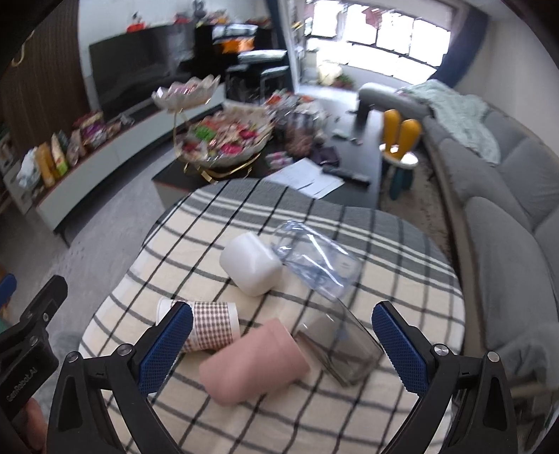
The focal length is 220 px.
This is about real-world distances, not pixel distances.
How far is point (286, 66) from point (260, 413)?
3.317 meters

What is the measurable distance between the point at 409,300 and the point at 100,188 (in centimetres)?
164.8

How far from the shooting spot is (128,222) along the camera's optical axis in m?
1.056

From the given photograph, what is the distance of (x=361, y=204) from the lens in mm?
558

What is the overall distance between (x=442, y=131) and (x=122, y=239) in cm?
230.1

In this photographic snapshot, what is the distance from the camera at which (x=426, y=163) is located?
161.3 centimetres

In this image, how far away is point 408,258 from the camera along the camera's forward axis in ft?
1.092

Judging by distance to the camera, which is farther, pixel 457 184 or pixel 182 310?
pixel 457 184

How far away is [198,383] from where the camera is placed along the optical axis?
20.4cm

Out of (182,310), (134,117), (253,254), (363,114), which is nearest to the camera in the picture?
(182,310)

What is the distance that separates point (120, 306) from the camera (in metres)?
0.261

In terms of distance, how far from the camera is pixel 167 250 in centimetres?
33.6

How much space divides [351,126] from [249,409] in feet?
3.761

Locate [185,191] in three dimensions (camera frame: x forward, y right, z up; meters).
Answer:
(0.593, -0.276, 0.107)

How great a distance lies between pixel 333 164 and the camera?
2.225 ft

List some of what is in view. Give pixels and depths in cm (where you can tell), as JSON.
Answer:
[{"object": "checked paper cup", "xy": [211, 325], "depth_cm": 21.0}, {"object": "grey sofa", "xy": [504, 196]}, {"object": "pink cup", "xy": [254, 362], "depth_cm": 17.9}, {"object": "dark coffee table", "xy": [363, 147], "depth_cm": 81.4}, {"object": "tiered snack bowl", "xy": [222, 143], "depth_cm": 58.1}, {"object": "checked tablecloth", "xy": [349, 415], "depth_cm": 17.9}]

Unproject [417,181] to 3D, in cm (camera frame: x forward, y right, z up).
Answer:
(138.4, 103.5, 36.0)

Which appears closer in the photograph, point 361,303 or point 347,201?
point 361,303
